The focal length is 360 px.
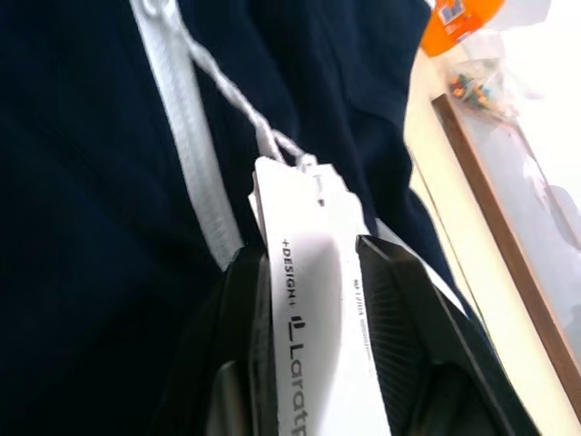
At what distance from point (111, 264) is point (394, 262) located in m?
0.07

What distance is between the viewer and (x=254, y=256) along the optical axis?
79 millimetres

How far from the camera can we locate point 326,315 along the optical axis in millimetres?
96

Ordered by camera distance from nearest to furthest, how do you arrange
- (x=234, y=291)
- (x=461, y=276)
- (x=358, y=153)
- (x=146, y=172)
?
(x=234, y=291) < (x=146, y=172) < (x=358, y=153) < (x=461, y=276)

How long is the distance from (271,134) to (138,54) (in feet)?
0.15

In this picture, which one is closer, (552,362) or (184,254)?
(184,254)

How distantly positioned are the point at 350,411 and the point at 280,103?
103mm

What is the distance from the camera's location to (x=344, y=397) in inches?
3.55

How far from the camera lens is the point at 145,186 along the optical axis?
9.7cm

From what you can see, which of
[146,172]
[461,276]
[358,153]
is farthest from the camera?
[461,276]

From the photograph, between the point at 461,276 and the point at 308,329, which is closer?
the point at 308,329

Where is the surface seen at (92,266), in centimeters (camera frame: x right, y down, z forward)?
(-4.4, 1.1, 8.2)

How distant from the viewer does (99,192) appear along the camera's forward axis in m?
0.09

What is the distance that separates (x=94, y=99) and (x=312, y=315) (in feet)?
0.26

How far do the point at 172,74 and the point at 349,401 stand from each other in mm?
103

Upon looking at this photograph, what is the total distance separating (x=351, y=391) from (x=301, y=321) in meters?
0.02

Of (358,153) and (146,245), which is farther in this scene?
(358,153)

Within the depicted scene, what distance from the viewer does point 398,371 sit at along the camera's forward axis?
0.07m

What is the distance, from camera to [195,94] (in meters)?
0.11

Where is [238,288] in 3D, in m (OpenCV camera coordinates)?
(-0.009, 0.014, 0.070)

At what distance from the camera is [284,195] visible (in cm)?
10.1

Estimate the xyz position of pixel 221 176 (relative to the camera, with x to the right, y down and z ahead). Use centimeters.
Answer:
(-2.0, -1.3, 11.3)

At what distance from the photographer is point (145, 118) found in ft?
0.33
